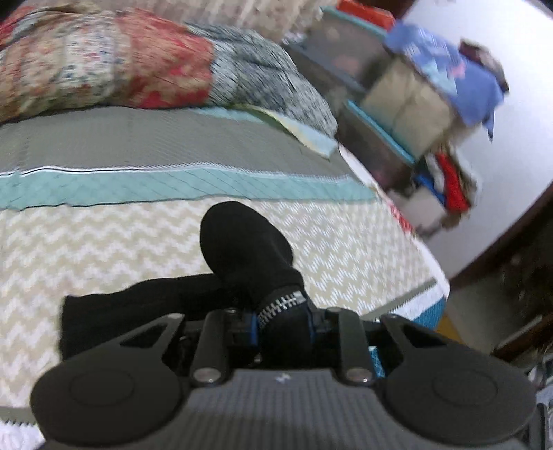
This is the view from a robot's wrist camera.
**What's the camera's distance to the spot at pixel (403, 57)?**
0.664 meters

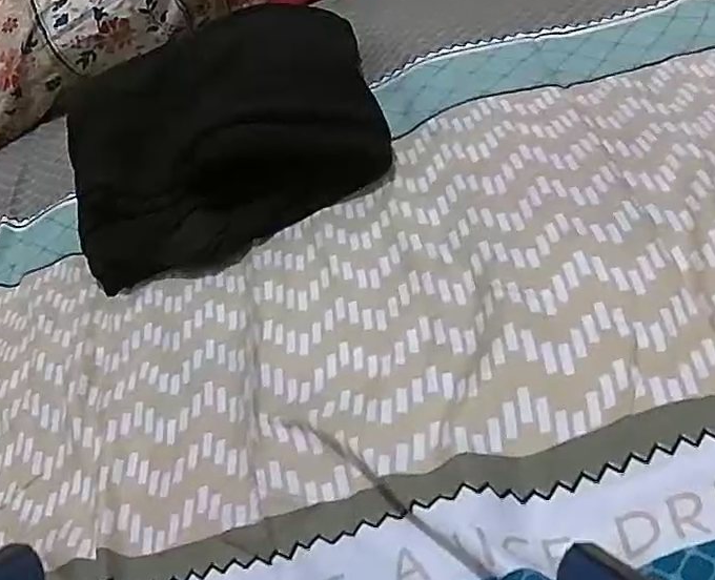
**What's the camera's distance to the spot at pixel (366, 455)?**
0.290 meters

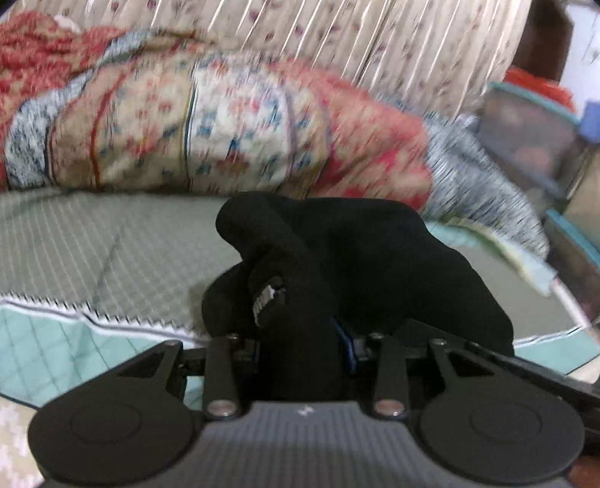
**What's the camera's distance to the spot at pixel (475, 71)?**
0.843 meters

